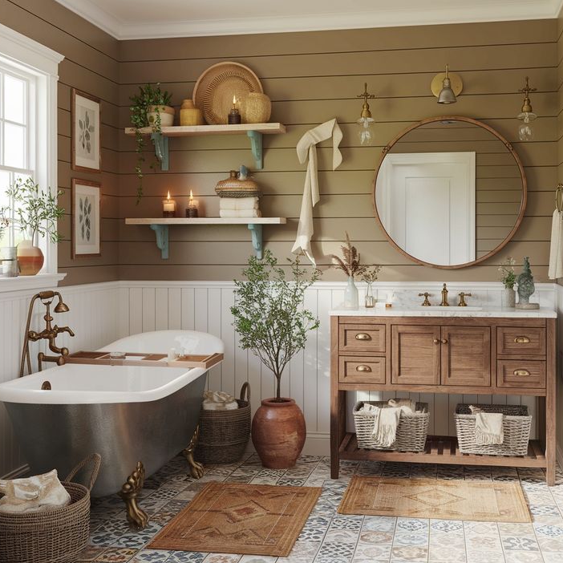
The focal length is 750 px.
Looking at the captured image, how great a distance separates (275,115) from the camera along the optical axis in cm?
471

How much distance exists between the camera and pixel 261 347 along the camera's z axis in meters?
4.52

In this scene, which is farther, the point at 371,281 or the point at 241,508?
the point at 371,281

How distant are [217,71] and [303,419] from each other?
222 centimetres

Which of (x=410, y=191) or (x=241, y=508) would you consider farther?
(x=410, y=191)

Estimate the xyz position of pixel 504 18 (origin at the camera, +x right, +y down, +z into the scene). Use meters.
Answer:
(1.31, -1.55, 4.43)

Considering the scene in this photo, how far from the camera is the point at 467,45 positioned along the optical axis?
449 cm

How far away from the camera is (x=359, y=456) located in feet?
13.8

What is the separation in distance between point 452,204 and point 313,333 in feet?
3.79

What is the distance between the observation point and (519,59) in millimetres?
4442

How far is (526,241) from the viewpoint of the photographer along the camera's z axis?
4454 millimetres

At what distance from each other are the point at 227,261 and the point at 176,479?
1.41 meters

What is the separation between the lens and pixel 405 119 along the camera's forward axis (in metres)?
4.56

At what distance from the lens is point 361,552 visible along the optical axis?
3.17 metres

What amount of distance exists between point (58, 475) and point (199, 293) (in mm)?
1826

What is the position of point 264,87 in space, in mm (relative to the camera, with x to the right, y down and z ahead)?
(-108, -1218, 4719)

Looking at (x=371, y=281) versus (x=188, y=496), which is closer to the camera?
(x=188, y=496)

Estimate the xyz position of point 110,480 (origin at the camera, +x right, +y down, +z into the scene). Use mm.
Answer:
(-757, 881, 3330)

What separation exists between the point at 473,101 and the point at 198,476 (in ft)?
8.89

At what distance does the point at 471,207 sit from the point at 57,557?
294cm

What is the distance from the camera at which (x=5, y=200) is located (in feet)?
12.6
